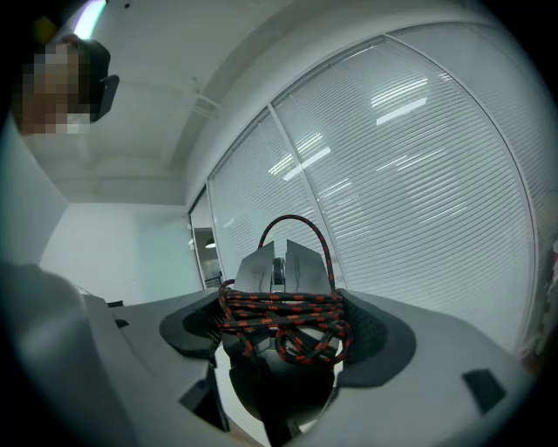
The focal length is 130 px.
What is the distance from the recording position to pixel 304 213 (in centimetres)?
78.7

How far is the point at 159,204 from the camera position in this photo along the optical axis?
1814 millimetres

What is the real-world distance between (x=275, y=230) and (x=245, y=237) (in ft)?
1.10

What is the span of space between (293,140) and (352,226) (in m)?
0.69

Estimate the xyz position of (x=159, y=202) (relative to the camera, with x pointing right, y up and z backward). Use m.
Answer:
(-2.092, 0.347, -1.829)

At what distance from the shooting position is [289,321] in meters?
0.07

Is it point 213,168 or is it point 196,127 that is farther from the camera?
point 196,127

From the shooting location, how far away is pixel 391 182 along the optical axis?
502 mm

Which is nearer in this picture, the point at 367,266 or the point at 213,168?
the point at 367,266

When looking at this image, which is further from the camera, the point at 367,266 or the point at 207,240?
the point at 207,240

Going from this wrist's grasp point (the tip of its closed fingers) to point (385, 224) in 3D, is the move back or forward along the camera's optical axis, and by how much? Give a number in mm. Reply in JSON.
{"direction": "forward", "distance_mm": 418}

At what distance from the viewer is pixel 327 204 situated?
698 millimetres

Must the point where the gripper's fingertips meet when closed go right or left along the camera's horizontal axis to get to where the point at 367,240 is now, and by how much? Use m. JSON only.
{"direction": "right", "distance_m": 0.441}

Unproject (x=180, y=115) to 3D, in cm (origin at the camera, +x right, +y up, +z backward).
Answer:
(-155.2, 167.7, -144.0)

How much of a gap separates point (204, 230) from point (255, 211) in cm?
174.7

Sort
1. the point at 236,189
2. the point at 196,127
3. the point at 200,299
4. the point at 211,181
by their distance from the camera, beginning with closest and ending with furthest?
1. the point at 200,299
2. the point at 236,189
3. the point at 211,181
4. the point at 196,127

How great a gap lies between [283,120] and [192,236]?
6.965 feet

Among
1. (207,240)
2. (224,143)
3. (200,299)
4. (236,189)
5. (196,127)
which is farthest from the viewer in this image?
(207,240)

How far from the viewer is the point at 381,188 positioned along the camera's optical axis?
533mm

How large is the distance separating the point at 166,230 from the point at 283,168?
2129mm

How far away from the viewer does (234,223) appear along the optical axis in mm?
1200

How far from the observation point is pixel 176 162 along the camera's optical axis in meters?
2.10

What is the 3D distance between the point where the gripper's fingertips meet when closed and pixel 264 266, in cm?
1.6

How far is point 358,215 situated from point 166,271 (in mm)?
2463

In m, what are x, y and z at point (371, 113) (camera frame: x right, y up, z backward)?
(0.517, 0.603, -0.519)

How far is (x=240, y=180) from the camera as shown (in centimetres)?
116.7

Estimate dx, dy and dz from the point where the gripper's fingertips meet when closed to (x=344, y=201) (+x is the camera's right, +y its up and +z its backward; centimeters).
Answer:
(34.9, 16.1, -53.6)
